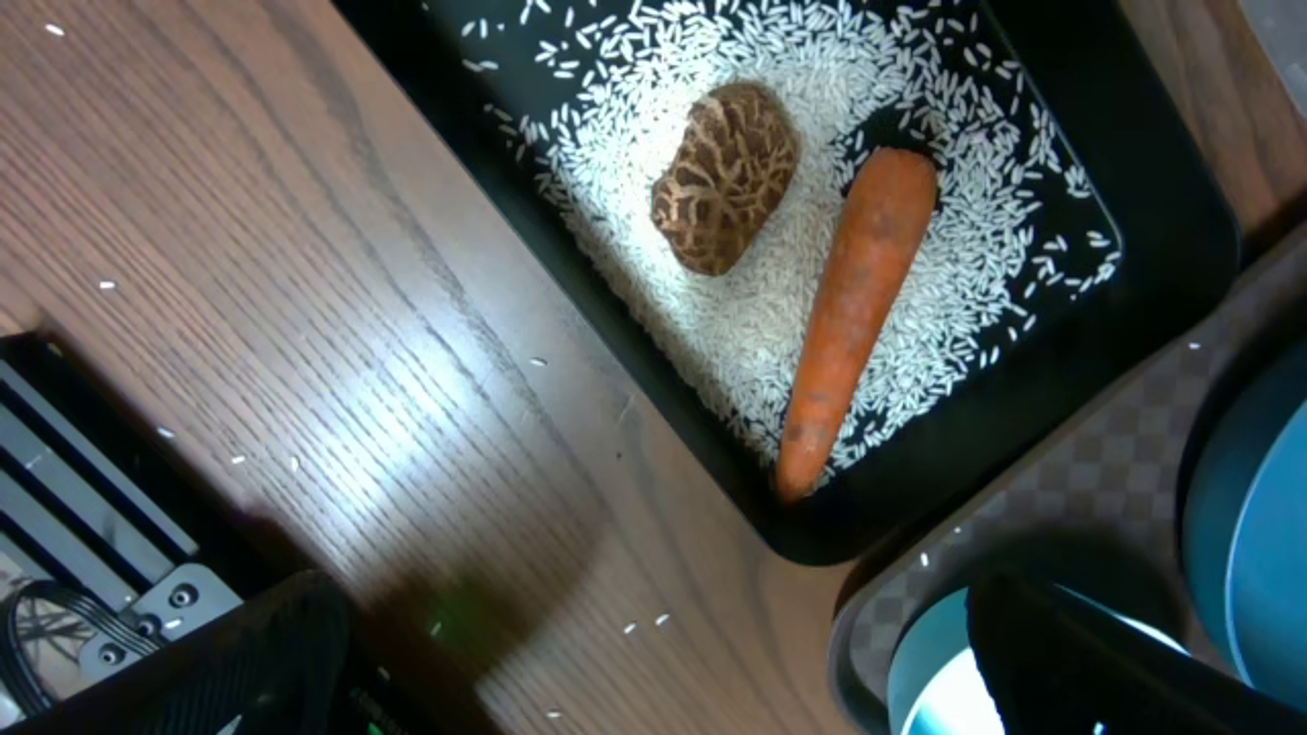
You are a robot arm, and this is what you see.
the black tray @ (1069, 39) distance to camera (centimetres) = 21.3
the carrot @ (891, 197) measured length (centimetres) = 13.1
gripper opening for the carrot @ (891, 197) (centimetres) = 2.4
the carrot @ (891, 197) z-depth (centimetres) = 21.5
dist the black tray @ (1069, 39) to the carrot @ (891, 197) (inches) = 3.0
